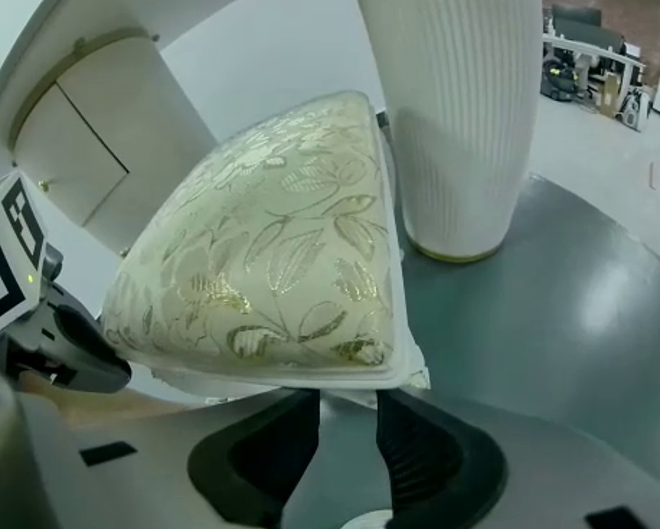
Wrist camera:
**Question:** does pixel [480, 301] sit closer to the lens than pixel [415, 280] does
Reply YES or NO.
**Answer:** YES

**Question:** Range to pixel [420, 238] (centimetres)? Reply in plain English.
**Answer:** The camera depth at pixel [420, 238] is 51.7 cm.

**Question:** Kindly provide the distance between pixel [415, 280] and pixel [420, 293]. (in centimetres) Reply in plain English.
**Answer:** From pixel [415, 280] to pixel [420, 293] it is 4.0 cm.

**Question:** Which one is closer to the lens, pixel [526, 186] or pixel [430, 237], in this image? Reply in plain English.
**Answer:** Out of pixel [526, 186] and pixel [430, 237], closest to the camera is pixel [430, 237].

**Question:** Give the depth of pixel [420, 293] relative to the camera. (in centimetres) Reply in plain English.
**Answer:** From where the picture was taken, pixel [420, 293] is about 49.1 cm away.

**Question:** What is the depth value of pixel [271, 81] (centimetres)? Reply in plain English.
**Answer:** Pixel [271, 81] is at a depth of 79.4 cm.

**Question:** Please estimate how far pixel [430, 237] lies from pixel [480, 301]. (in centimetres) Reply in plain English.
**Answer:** Pixel [480, 301] lies at a distance from pixel [430, 237] of about 19.1 cm.

